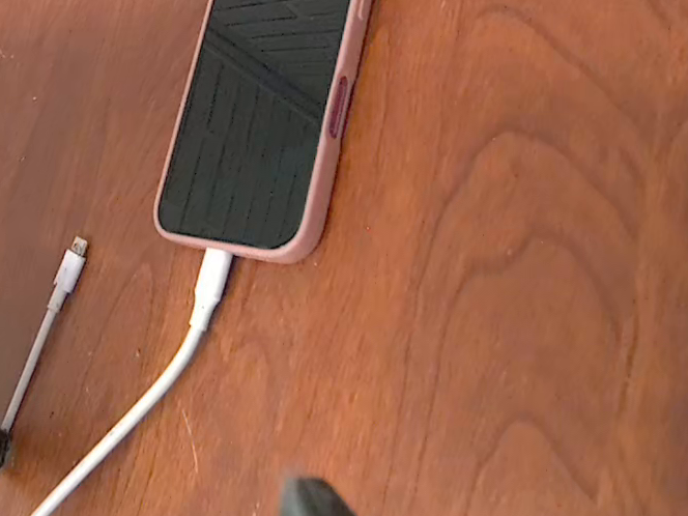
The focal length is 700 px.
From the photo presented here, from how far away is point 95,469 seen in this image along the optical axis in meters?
0.27

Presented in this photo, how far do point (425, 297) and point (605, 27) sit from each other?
0.09m

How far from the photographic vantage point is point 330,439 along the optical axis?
230 millimetres

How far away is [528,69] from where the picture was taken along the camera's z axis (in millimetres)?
231

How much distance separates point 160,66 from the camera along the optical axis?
0.32m

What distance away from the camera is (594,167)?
216mm

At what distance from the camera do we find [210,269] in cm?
26.0

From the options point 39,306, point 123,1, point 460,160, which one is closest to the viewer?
point 460,160

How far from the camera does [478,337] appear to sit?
218 millimetres

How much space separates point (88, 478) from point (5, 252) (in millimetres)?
130

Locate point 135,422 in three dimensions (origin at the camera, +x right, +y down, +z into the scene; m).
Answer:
(-0.077, 0.058, 0.262)

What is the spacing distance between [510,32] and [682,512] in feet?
0.41

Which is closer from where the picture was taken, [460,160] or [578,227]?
[578,227]

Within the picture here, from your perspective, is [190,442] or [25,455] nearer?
[190,442]

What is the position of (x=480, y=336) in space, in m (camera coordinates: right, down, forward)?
(0.033, 0.018, 0.217)

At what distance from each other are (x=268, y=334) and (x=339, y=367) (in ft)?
0.09

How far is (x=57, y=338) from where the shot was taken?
30.1cm

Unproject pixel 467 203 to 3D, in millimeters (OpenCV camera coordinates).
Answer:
(33, -16, 229)

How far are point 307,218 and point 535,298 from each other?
6.9 cm

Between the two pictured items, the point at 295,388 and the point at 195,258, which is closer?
the point at 295,388

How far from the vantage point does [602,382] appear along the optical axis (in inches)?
7.95

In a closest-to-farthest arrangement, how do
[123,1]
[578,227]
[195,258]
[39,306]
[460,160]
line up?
[578,227]
[460,160]
[195,258]
[39,306]
[123,1]

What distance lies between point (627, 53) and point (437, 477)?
118mm
